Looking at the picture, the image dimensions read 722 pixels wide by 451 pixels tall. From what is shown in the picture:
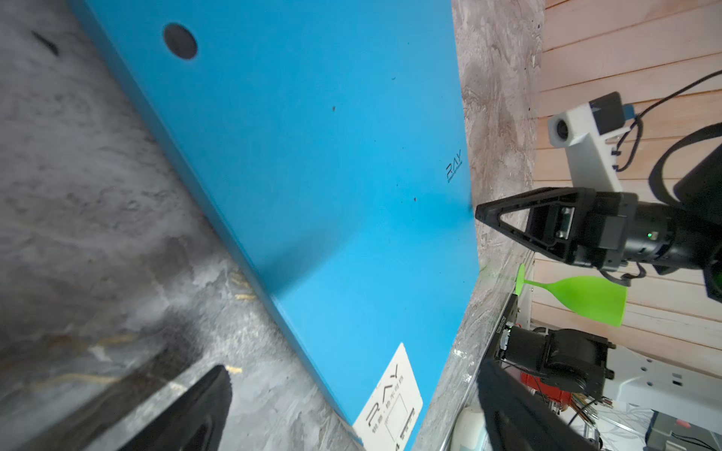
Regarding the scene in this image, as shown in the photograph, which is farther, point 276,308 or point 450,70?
point 450,70

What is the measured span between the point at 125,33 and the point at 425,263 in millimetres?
192

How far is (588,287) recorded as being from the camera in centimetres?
48.6

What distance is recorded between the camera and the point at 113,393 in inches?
3.22

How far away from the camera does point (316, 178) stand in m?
0.113

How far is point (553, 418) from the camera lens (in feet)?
0.215

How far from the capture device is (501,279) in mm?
454

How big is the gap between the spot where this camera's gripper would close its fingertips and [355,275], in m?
0.053

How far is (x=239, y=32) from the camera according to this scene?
8.3 cm

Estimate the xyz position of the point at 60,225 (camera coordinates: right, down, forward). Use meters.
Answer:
(-0.080, -0.002, 0.069)

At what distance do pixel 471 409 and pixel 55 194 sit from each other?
18.48 inches

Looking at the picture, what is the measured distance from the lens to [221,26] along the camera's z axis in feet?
0.260

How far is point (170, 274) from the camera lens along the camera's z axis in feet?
0.290

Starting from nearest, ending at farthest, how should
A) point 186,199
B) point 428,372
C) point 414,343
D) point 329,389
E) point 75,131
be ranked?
1. point 75,131
2. point 186,199
3. point 329,389
4. point 414,343
5. point 428,372

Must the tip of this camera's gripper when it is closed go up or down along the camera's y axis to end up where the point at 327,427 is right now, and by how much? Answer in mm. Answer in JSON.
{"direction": "down", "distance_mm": 63}

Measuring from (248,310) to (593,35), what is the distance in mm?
706

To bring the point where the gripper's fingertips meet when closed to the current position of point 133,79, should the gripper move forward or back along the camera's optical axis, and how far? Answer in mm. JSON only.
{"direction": "back", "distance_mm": 28}

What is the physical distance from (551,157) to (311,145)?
67.8 cm

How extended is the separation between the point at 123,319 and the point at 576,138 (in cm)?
33.9

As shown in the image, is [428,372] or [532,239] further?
[532,239]

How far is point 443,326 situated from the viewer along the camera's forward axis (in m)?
0.244

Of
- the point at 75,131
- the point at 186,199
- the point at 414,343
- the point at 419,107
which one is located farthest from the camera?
the point at 414,343

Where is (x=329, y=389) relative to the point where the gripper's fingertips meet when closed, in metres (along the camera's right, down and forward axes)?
(-0.012, 0.025, 0.037)

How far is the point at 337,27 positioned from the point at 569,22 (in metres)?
0.615

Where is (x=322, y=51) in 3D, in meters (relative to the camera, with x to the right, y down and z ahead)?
(-0.013, -0.073, 0.110)

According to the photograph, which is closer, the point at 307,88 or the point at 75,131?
the point at 75,131

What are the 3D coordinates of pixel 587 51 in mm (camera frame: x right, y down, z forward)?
(442, -318, 476)
